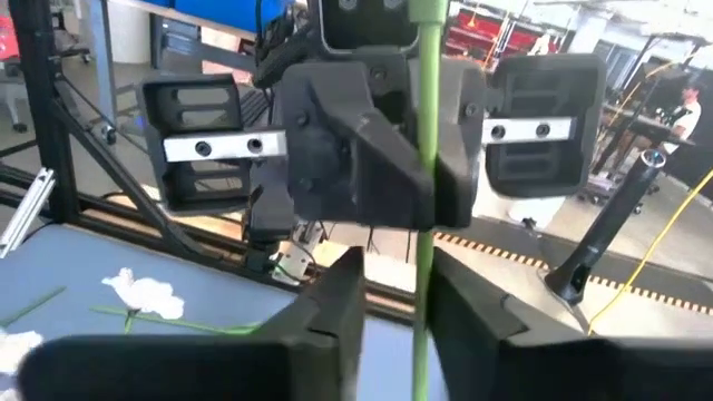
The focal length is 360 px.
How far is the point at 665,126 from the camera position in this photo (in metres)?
3.690

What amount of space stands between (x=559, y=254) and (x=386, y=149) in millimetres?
3342

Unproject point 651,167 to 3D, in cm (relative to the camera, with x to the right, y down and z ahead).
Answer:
(171.5, -21.2, 210.5)

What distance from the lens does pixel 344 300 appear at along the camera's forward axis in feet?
0.235

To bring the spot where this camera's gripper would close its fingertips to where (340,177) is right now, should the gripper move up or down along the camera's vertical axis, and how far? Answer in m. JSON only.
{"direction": "up", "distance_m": 0.029}

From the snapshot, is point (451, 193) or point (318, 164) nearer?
point (451, 193)

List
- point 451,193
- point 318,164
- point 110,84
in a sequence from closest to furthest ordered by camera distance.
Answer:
point 451,193
point 318,164
point 110,84

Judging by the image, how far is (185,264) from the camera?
25.48 inches

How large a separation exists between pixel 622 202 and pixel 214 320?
252.4cm

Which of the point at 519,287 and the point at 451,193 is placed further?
the point at 519,287

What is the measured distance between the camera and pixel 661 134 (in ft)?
12.226

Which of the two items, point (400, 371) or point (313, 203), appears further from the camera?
point (400, 371)

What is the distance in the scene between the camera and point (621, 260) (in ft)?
10.407

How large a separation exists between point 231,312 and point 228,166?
49.4 cm

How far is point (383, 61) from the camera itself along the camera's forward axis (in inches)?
6.13

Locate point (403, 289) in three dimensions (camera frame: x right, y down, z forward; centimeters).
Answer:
(8.8, 17.3, 72.9)

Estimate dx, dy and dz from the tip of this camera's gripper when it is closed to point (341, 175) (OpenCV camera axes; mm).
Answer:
(-18, -29, 32)

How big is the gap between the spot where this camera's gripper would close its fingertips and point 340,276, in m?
0.030

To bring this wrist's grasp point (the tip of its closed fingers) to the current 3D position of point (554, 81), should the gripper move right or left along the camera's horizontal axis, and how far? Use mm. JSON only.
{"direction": "right", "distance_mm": 71}

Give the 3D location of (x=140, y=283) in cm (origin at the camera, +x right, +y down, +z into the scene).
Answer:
(-35.9, 13.1, 58.6)

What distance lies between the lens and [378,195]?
0.391 feet

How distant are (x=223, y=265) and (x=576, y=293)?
262.4 centimetres

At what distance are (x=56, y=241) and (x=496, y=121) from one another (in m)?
0.748

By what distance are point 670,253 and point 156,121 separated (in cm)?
460.2

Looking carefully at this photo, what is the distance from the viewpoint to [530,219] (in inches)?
130.92

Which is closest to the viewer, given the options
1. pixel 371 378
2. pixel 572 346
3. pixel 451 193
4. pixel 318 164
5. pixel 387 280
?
pixel 572 346

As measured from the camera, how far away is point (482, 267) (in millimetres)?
2535
